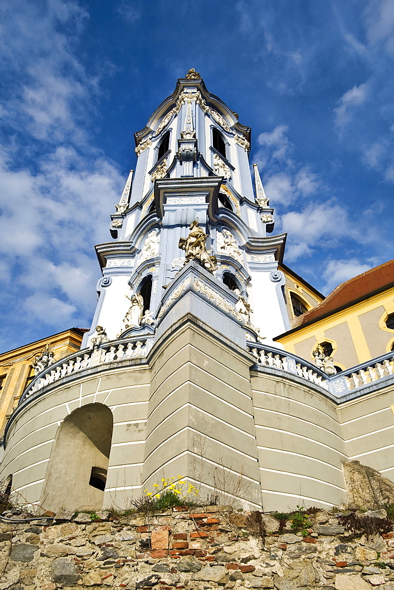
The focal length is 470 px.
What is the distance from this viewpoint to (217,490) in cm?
880

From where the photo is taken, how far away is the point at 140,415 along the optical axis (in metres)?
11.6

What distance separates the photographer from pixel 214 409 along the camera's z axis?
10.0 meters

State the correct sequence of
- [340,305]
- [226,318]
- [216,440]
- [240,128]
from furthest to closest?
[240,128], [340,305], [226,318], [216,440]

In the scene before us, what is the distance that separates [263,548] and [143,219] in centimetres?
1863

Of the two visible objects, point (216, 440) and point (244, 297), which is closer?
point (216, 440)

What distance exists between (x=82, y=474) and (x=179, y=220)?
1124cm

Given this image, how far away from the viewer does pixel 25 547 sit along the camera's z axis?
267 inches

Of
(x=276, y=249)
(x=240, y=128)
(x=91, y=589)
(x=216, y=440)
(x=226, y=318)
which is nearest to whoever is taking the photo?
(x=91, y=589)

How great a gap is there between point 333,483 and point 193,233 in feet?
25.9

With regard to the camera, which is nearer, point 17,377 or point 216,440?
point 216,440

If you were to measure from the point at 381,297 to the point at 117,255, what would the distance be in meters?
12.5

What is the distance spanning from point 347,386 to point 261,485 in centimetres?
545

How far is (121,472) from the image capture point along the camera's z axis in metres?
10.7

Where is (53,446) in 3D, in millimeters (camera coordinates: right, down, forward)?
(-3604, 3813, 11898)

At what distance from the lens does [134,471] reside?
10.6 metres

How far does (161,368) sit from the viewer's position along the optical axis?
11.5 metres

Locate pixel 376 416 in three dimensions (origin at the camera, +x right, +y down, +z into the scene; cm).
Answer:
(511, 347, 1344)

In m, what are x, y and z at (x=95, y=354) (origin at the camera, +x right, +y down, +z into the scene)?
(-2.90, 1.72, 13.55)

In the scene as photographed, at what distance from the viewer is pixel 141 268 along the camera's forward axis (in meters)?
20.8

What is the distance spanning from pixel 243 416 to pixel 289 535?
13.6ft

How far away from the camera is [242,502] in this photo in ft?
30.3
